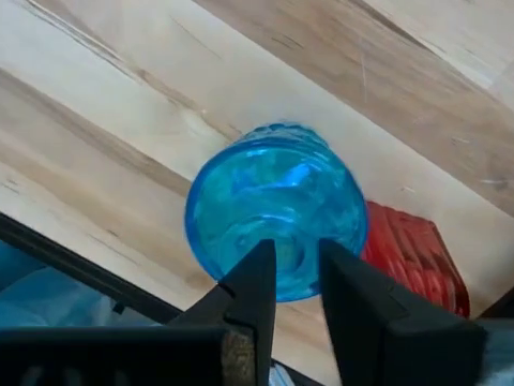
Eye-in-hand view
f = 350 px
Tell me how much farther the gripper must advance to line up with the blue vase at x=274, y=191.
Around 0.015 m forward.
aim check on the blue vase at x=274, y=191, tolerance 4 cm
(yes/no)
Yes
